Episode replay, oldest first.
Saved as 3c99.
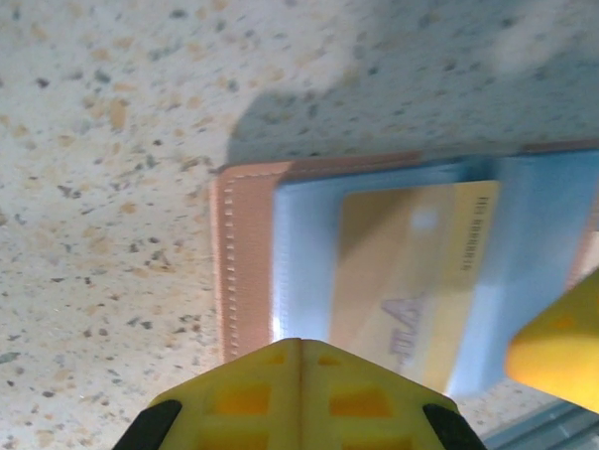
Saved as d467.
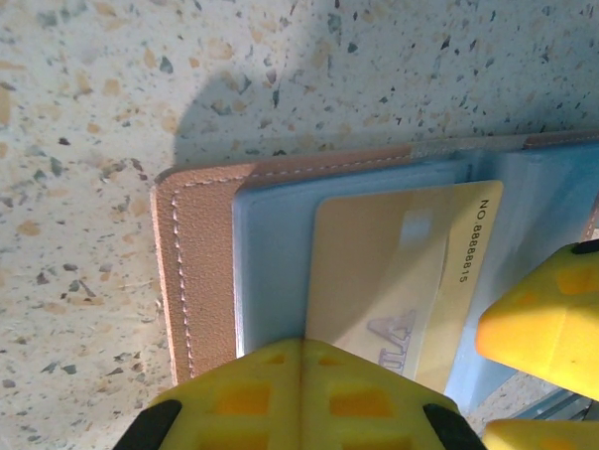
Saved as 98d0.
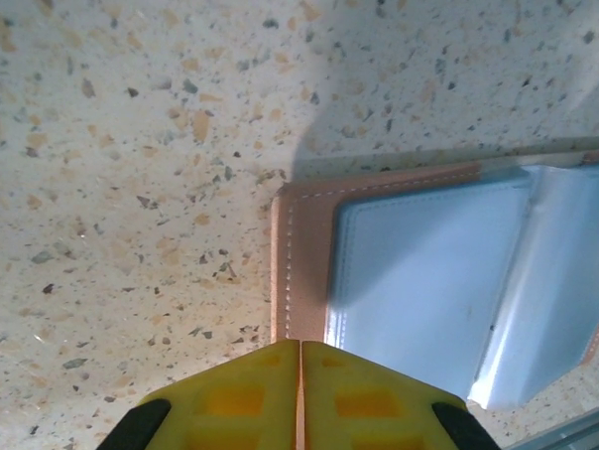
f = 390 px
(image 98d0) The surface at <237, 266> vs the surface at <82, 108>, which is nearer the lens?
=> The surface at <82, 108>
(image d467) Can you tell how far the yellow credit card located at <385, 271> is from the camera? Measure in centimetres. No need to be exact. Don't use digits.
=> Nine centimetres
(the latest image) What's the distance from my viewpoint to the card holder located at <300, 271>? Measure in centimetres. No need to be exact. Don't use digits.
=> Nine centimetres
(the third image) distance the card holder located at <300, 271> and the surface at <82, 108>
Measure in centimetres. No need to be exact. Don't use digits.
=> Six centimetres
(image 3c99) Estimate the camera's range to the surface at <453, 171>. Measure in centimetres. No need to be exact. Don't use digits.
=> Eleven centimetres
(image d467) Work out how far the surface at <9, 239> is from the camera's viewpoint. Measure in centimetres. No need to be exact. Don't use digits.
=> Six centimetres
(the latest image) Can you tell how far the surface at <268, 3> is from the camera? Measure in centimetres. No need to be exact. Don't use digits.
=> Seven centimetres
